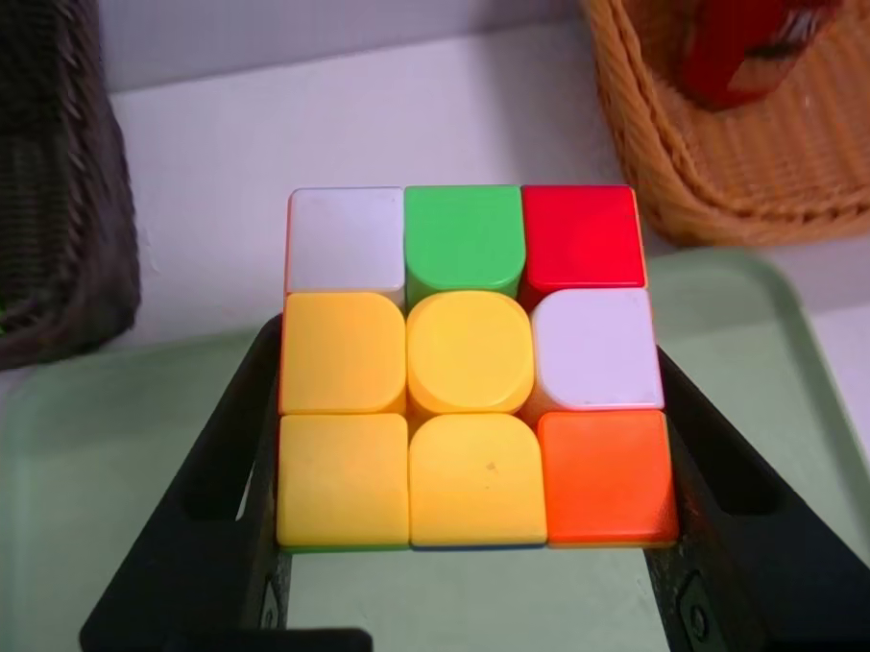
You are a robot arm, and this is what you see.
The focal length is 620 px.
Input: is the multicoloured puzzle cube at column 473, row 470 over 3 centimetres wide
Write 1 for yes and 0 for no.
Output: 1
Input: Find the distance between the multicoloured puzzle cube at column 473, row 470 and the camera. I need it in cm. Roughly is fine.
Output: 9 centimetres
